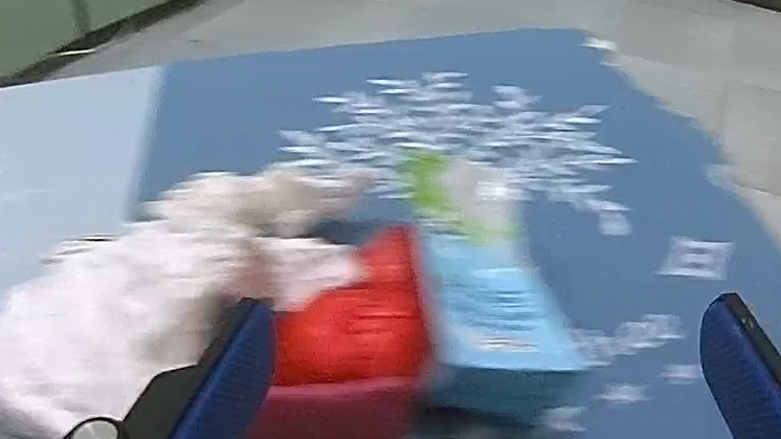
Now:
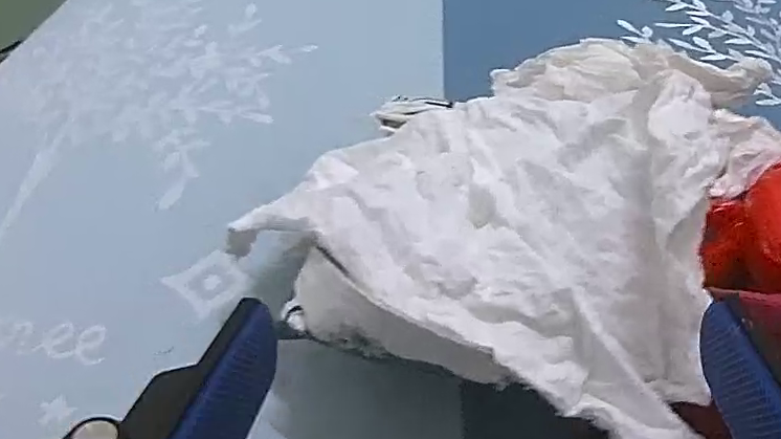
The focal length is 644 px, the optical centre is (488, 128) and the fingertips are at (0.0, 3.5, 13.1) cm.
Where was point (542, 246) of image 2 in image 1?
[98, 358]
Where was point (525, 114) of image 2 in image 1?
[113, 258]
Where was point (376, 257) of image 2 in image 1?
[6, 368]
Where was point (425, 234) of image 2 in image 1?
[37, 351]
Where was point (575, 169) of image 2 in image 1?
[136, 298]
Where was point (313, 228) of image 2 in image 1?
out of view
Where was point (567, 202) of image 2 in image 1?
[127, 324]
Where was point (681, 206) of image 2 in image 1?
[194, 325]
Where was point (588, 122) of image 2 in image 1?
[150, 262]
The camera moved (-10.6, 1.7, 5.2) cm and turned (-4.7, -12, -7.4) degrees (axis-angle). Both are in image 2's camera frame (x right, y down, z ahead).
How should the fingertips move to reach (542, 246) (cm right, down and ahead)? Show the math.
In image 1: (98, 358)
Lens distortion: too large to triangulate
Depth by eye ≈ 13.9 cm
Right of the camera = (x − centre x) × depth / focal length = (542 − 488) × 13.9 / 644 = 1.2 cm
Down from the camera = (y − centre y) × depth / focal length = (246 − 128) × 13.9 / 644 = 2.5 cm
From the fingertips = (right, down, depth) − fingertips = (1.2, 2.5, 13.9) − (0.0, 3.5, 13.1) = (1.2, -1.0, 0.8) cm
Between the fingers? maybe
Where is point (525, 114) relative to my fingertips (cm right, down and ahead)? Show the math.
In image 1: (113, 258)
Lens distortion: too large to triangulate
Depth by eye ≈ 17.7 cm
Right of the camera = (x − centre x) × depth / focal length = (525 − 488) × 17.7 / 644 = 1.0 cm
Down from the camera = (y − centre y) × depth / focal length = (114 − 128) × 17.7 / 644 = -0.4 cm
From the fingertips = (right, down, depth) − fingertips = (1.0, -0.4, 17.7) − (0.0, 3.5, 13.1) = (1.0, -3.9, 4.6) cm
Between the fingers? no
